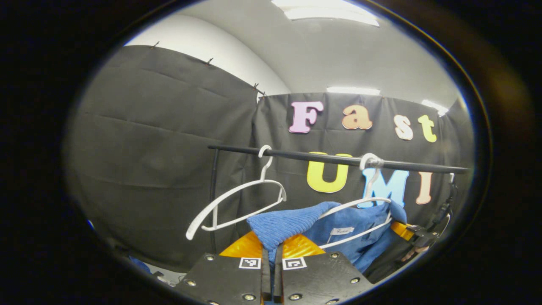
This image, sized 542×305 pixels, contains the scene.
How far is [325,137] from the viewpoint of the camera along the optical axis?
0.961 metres

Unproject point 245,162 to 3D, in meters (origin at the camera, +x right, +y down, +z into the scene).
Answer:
(-0.216, 0.081, 1.154)

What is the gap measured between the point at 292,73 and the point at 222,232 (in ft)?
9.869

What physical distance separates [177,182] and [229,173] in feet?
1.421

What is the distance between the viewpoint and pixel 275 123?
45.78 inches

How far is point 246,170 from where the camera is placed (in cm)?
113.7

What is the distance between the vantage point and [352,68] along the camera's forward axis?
1565 millimetres

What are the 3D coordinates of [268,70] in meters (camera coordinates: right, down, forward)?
(-0.036, -1.600, 1.886)

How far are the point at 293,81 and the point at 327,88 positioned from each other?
74.8cm

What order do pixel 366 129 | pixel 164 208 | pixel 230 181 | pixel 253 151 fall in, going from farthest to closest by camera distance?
1. pixel 230 181
2. pixel 366 129
3. pixel 164 208
4. pixel 253 151

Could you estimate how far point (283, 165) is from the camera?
102.2 cm

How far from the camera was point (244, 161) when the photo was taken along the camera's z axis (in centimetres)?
115.8

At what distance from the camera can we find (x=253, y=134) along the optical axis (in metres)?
1.203

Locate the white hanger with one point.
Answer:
(370, 183)

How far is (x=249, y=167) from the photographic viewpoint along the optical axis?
3.699ft

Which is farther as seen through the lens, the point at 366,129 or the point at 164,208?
the point at 366,129

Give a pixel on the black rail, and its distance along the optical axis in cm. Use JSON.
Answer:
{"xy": [321, 157], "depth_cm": 26.4}

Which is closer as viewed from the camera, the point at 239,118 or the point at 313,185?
the point at 313,185

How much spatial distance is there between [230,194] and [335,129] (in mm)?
957

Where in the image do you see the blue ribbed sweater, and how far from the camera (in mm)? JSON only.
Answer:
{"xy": [292, 222], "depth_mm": 114}
